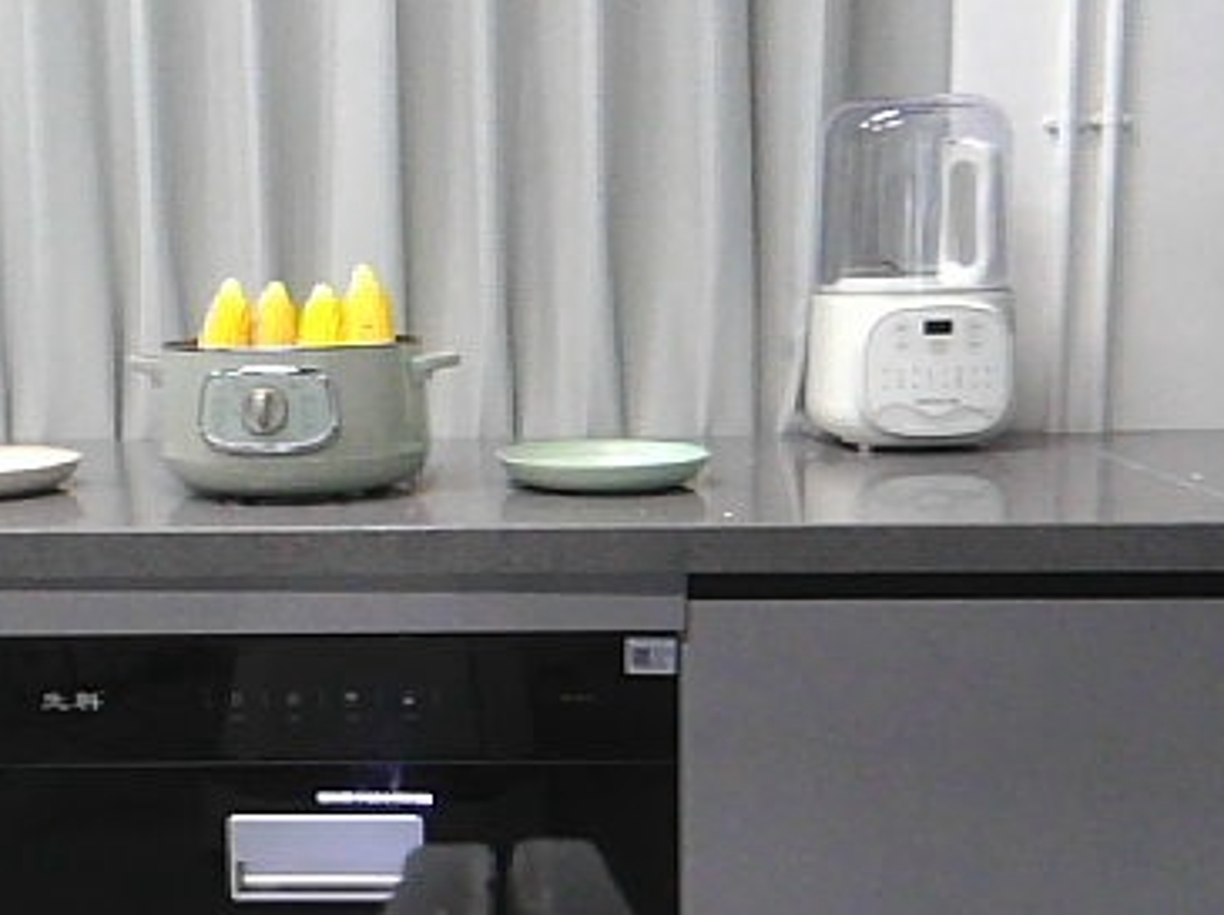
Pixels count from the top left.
**Which side of the white blender do I nudge, left or right, so it ends up farther from the middle of the image?
(A) left
(B) right**
(A)

**If this photo were rotated 90 degrees clockwise, would the white blender end up nearer the top or bottom?
(A) top
(B) bottom**
(B)

